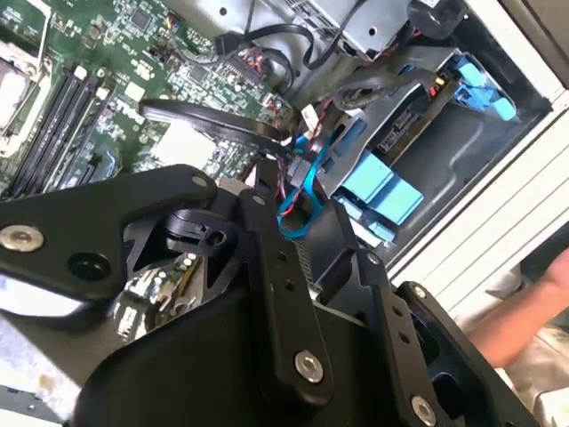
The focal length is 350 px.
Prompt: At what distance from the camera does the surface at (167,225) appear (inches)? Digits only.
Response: 4

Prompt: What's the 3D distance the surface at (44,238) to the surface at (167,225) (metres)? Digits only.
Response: 0.03

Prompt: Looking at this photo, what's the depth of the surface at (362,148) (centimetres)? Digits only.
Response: 22

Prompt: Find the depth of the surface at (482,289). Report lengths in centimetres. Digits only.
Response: 49

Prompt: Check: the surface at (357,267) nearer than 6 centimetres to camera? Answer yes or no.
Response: no

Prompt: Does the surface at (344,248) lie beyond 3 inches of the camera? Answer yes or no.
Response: yes

